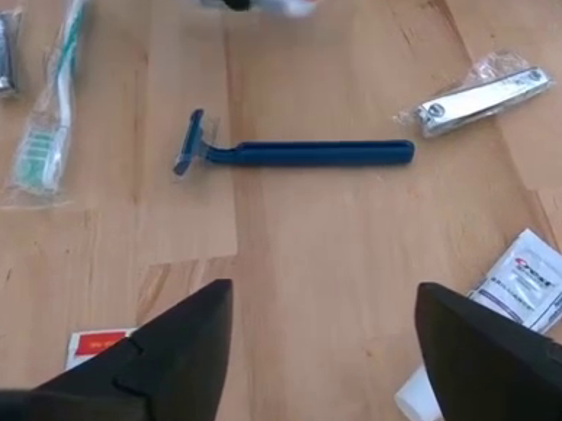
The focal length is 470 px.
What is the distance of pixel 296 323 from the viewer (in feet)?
0.647

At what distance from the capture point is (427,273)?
0.204m

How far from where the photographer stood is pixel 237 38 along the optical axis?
11.23 inches

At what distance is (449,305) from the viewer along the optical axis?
0.088 metres

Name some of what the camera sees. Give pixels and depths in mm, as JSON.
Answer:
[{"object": "silvery clipper packet", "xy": [484, 96], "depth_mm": 237}, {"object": "blue razor", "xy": [294, 153], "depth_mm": 231}, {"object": "wrapped toothbrush", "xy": [54, 113], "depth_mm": 263}, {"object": "toothpaste tube", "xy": [532, 286], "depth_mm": 187}]

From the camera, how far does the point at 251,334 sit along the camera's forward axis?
0.645 ft

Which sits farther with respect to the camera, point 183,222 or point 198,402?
point 183,222

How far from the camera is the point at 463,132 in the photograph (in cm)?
24.0

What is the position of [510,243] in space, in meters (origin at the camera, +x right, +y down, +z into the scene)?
(0.103, 0.015, 0.208)

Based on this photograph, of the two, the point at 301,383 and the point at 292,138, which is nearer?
the point at 301,383

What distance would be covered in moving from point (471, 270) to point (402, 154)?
6.3 centimetres

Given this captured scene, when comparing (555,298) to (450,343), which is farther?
(555,298)

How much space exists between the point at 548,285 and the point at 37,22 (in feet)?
1.078

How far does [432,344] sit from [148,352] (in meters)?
0.056

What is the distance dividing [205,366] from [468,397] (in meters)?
0.046

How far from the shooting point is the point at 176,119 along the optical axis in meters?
0.257

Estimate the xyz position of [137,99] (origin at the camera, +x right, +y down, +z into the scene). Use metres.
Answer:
(-0.081, -0.062, 0.267)

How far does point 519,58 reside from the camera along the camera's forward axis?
26.2 centimetres
